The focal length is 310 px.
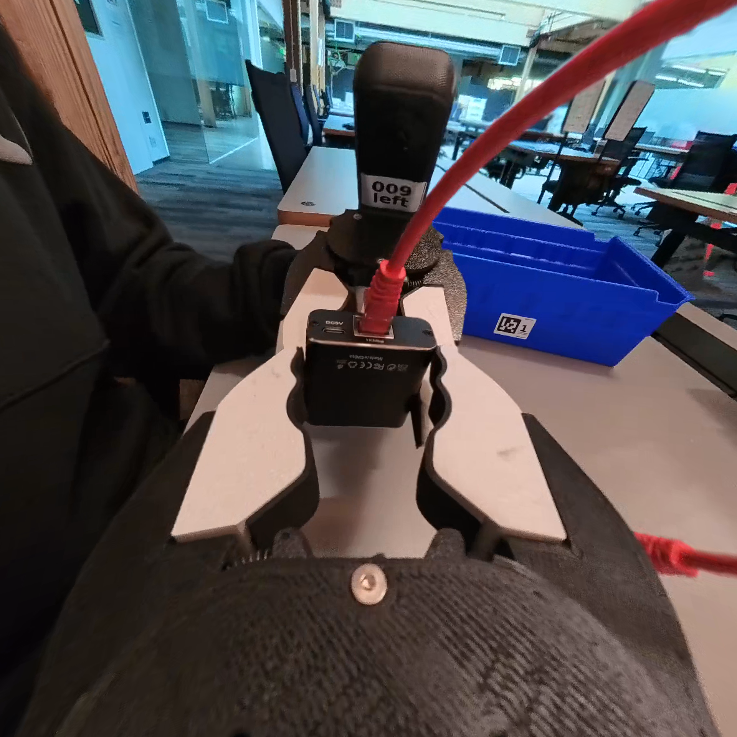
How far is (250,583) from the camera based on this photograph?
5.0 centimetres

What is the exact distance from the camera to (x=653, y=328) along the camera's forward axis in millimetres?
334

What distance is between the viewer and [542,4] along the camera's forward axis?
430.8 centimetres

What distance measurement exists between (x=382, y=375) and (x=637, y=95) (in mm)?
3389

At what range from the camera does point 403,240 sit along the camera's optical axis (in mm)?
100

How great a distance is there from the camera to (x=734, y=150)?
2.93 meters

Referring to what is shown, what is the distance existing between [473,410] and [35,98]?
37.7 centimetres

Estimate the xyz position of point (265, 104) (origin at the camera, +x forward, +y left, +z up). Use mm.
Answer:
(971, 323, 830)

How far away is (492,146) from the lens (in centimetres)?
7.0

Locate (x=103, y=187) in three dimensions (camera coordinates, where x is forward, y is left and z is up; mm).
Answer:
(284, 243, 166)

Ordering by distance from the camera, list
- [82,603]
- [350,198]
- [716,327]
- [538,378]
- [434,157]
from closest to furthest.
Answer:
[82,603] < [434,157] < [538,378] < [716,327] < [350,198]

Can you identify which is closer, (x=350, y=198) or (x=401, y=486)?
(x=401, y=486)

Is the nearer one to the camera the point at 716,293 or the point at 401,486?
the point at 401,486

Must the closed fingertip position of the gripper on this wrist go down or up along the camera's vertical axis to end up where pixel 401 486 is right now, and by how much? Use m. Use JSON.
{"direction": "down", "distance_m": 0.098}

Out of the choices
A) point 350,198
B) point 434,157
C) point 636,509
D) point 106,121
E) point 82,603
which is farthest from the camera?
point 350,198

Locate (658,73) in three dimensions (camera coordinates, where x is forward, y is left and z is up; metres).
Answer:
(4.552, -4.269, 4.337)

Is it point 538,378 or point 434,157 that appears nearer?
point 434,157

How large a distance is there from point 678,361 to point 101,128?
3.379 feet

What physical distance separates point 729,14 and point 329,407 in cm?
769.2

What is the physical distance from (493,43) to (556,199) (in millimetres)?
3967

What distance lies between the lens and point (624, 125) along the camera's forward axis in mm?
2310

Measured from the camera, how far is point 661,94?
4.49m

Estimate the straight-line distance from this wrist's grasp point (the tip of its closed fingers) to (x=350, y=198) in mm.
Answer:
798

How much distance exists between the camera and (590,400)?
0.33m

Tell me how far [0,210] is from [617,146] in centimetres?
403.8

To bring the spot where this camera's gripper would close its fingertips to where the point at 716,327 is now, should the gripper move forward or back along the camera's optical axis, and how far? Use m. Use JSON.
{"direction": "forward", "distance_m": 0.351}

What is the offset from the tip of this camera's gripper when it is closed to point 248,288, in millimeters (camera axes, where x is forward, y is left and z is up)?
(138, 110, 65)
